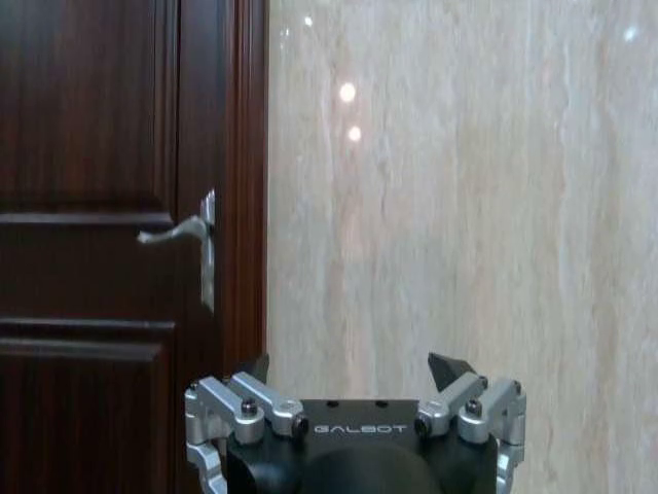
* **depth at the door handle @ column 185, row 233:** 511 mm
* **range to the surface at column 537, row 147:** 402 mm
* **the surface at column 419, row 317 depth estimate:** 412 mm
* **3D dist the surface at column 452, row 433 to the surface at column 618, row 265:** 394 mm
